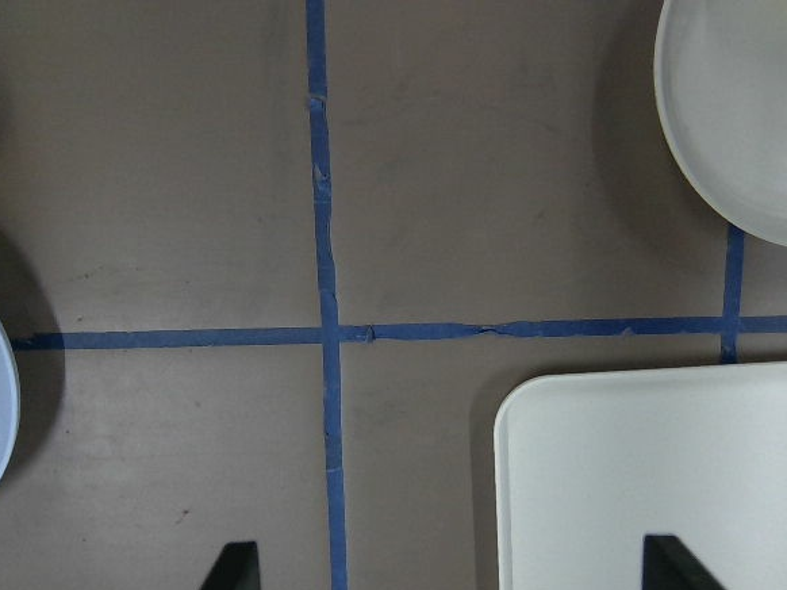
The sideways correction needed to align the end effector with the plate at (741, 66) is 0.175 m right.
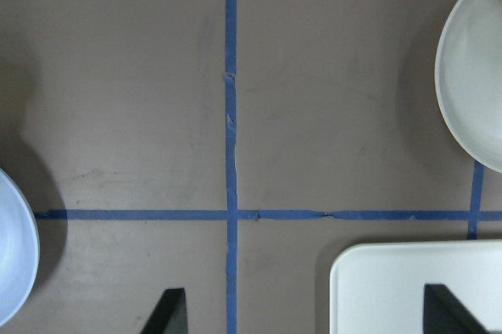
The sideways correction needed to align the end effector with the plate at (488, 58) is 0.184 m right.
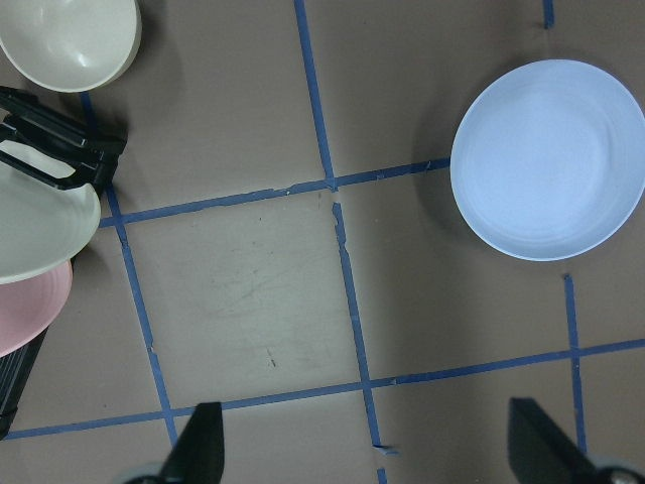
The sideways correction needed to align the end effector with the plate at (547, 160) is 0.220 m right.
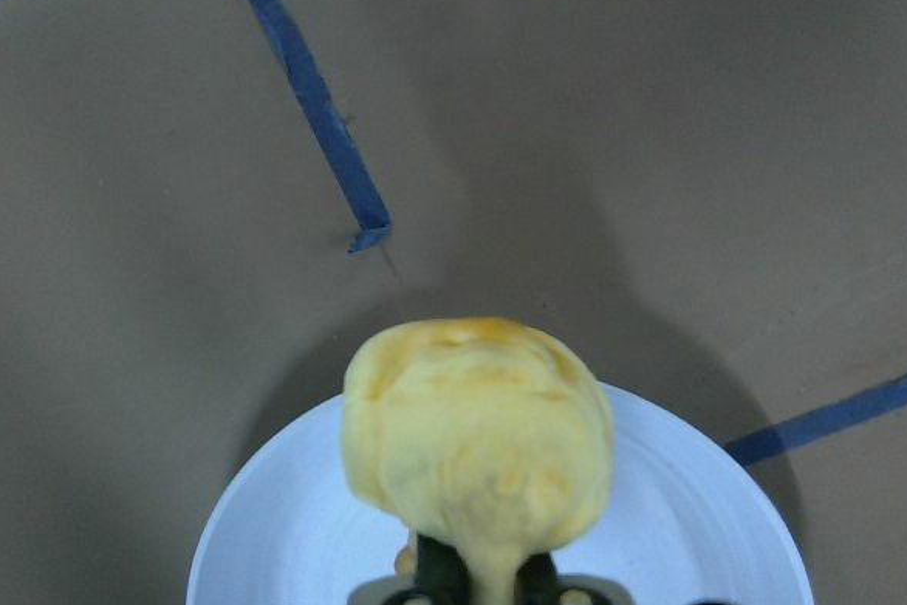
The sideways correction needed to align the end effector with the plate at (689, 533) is 0.075 m right.
